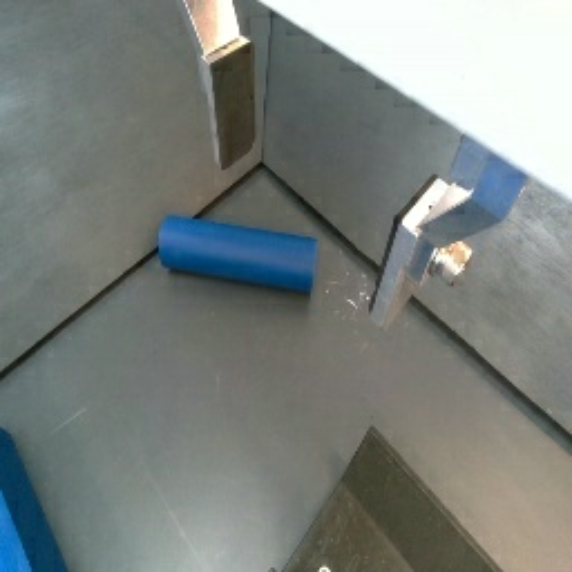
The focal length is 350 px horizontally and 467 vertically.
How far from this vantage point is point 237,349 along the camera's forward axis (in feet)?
1.05

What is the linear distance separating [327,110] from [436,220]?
0.31 meters

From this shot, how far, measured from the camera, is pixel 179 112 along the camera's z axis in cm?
37.1

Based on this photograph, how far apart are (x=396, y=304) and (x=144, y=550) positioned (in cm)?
22.3

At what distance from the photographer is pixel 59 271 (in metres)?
0.32

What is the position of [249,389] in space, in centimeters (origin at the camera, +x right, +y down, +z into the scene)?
(-2.6, 6.5, 30.1)

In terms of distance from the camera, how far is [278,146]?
41.9 cm

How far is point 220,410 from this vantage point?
0.29 m

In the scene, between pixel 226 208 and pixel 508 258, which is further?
pixel 226 208

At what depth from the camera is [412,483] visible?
0.763 feet

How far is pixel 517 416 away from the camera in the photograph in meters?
0.29

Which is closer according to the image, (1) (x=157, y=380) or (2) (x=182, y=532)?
(2) (x=182, y=532)

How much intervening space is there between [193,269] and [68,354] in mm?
126

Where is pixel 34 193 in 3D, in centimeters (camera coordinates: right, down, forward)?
(-21.6, -6.3, 30.6)

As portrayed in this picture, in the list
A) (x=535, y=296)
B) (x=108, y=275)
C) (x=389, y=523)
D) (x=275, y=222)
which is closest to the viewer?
(x=389, y=523)

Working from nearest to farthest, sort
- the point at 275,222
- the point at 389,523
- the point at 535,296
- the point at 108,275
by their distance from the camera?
the point at 389,523 → the point at 535,296 → the point at 108,275 → the point at 275,222

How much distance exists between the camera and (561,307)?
0.914ft

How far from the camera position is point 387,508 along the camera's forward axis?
243 millimetres

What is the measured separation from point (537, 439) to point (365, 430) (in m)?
0.14

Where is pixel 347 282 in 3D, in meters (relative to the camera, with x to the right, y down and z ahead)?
(0.069, -0.004, 0.355)

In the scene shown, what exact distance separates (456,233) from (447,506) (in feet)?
0.71

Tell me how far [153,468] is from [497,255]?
31.6cm

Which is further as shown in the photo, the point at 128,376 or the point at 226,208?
the point at 226,208
